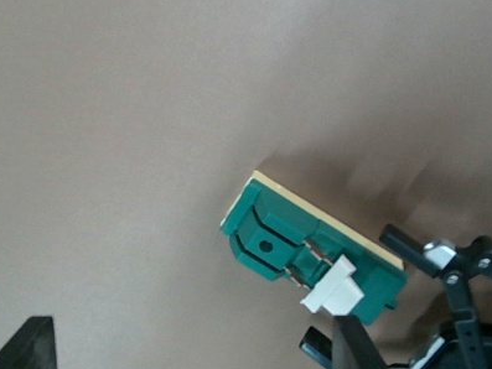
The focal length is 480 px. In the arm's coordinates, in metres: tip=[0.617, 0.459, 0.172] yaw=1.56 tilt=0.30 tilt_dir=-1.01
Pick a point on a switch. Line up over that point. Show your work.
Switch: at (289, 229)
Going straight down, the gripper lands at: (265, 184)
Offset right in the image ≈ 0.019 m
Offset up in the image ≈ -0.020 m
Image right, in the arm's axes = (cos(yaw), sin(yaw)) = (cos(1.56), sin(1.56)) = (0.011, 1.000)
Image up, in the arm's axes = (-sin(yaw), cos(yaw)) = (-1.000, 0.011)
Move = offset right × image right + offset up × image up = 0.019 × (0.011, 1.000) + (-0.020) × (-1.000, 0.011) = (0.020, 0.019) m
New position = tip + move = (0.617, 0.459) + (0.020, 0.019) = (0.637, 0.478) m
Length of the move = √(0.020² + 0.019²) = 0.028 m
Lined up before the move (within 0.02 m)? 0.028 ≥ 0.02, so no
